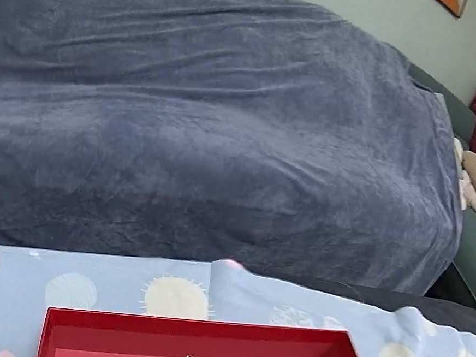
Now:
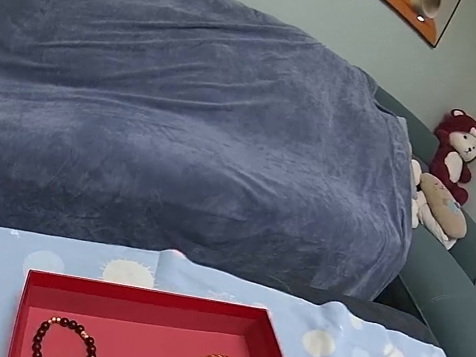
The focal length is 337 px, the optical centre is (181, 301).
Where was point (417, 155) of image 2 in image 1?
[457, 133]
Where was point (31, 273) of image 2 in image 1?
[50, 311]
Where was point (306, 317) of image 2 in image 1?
[382, 329]
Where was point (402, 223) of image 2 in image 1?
[451, 206]
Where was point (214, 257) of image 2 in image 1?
[264, 255]
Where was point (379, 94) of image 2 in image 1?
[412, 70]
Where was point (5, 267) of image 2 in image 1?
[23, 298]
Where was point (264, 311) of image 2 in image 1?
[344, 334]
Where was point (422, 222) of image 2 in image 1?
[468, 204]
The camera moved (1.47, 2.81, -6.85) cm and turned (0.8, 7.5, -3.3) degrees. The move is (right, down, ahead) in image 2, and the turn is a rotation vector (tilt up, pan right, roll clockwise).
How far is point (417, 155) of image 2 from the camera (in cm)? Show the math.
Match in image 1: (457, 133)
Lens distortion: too large to triangulate
Estimated depth ≈ 150.2 cm
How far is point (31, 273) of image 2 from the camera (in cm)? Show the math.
Match in image 1: (50, 311)
Lens distortion: too large to triangulate
Estimated depth ≈ 26.6 cm
